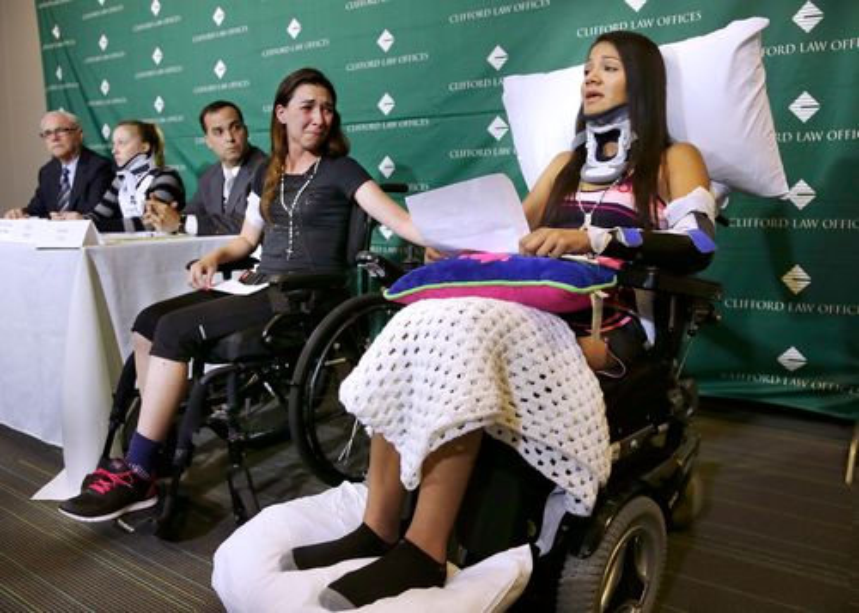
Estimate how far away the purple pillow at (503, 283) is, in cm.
105.1
